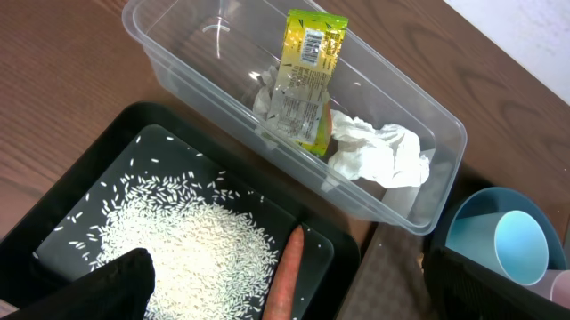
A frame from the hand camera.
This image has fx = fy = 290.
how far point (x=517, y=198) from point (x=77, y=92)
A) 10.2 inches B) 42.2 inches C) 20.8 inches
C
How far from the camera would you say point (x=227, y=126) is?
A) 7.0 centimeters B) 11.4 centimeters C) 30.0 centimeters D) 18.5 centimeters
C
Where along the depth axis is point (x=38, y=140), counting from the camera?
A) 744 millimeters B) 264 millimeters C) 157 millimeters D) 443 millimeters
B
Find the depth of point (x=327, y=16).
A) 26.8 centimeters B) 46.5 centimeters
A
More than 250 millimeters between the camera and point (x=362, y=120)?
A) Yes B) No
A
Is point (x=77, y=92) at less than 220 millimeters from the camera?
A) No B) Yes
A
